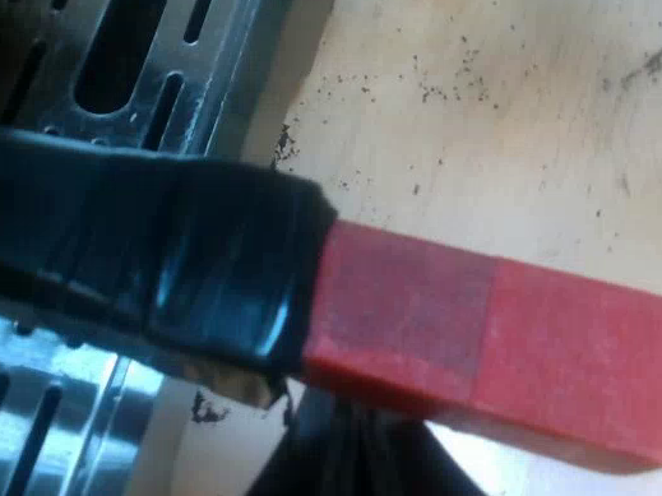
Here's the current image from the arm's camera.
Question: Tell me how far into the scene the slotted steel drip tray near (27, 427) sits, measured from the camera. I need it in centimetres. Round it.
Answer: 23 centimetres

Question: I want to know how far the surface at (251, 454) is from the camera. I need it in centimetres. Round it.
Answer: 28 centimetres

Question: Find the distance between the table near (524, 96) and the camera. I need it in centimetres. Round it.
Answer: 34 centimetres

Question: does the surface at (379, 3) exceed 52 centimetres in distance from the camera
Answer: no

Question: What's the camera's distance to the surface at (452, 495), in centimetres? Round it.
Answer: 8 centimetres

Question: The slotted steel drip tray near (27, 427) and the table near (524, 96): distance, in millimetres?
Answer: 240 millimetres

